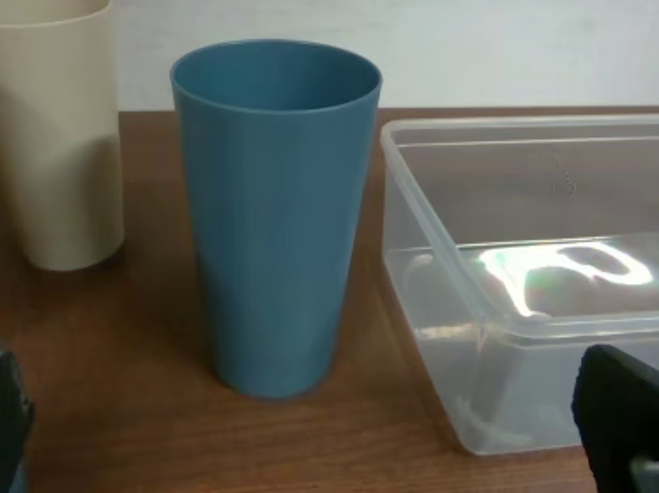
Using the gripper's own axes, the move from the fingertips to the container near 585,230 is 0.207 m right, 0.151 m down and 0.294 m forward.
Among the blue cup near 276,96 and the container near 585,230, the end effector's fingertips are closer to the blue cup.
